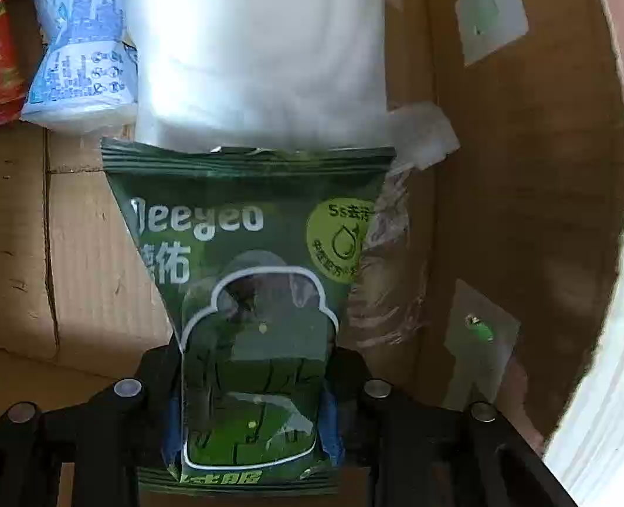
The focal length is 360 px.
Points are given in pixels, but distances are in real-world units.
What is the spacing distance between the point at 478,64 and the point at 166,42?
0.366ft

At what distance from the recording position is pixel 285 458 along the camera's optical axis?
0.288 ft

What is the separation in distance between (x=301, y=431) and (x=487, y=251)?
8.8 cm

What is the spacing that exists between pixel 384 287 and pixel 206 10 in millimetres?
141

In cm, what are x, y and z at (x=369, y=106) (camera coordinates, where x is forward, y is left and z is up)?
(10.3, -1.9, 4.4)

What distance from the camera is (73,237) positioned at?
16.5cm

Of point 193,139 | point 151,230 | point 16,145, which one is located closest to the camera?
point 151,230

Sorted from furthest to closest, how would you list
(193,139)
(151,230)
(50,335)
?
(50,335)
(193,139)
(151,230)

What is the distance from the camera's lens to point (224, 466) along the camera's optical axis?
0.084 meters

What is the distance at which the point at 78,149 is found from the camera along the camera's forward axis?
15.5 cm

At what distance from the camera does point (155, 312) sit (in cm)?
17.5

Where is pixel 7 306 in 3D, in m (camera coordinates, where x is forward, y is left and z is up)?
(0.171, 0.193, -0.040)

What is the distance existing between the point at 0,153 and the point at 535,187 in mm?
261

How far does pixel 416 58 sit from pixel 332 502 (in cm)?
19.6

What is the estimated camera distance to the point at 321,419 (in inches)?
3.42

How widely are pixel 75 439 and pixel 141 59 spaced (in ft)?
0.372

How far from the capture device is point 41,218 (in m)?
0.161

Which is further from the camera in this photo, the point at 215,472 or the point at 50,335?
the point at 50,335

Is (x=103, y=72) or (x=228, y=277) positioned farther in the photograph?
(x=103, y=72)

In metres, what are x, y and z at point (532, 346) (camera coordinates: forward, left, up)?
(0.091, -0.067, -0.028)

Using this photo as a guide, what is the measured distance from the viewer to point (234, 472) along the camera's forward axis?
0.280 ft

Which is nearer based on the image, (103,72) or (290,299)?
(290,299)

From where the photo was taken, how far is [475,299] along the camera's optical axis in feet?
0.419
